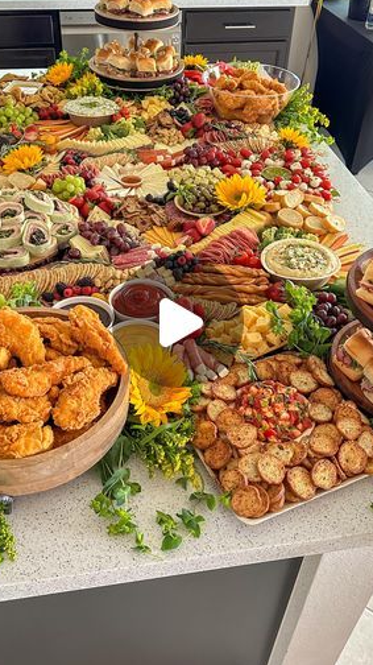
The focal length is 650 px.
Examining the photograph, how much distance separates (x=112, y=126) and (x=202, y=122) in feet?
1.13

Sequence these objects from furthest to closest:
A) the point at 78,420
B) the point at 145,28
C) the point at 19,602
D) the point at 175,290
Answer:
1. the point at 145,28
2. the point at 175,290
3. the point at 19,602
4. the point at 78,420

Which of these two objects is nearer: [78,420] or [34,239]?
[78,420]

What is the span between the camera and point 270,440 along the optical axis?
122 cm

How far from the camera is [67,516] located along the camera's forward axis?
1.13m

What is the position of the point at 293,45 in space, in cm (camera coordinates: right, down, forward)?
(77, -207, 468)

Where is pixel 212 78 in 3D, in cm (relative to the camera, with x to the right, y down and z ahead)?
(11, -105, 268)

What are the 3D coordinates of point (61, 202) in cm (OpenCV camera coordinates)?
(-37, -38, 192)

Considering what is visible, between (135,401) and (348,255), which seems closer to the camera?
(135,401)

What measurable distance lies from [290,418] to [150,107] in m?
1.77

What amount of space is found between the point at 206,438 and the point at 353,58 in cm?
340

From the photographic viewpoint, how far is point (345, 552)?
127 cm

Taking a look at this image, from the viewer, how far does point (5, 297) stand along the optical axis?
159cm

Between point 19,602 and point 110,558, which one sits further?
point 19,602

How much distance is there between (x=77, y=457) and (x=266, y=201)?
49.5 inches

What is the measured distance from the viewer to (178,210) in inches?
80.6

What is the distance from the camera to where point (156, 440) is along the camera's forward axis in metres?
1.23

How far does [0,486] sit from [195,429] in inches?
15.2

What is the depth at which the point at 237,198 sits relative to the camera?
6.68 feet

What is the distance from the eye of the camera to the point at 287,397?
50.4 inches

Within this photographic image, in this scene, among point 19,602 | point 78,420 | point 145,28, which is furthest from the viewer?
point 145,28

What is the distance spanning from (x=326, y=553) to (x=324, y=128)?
3665mm

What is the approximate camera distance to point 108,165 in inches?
89.5
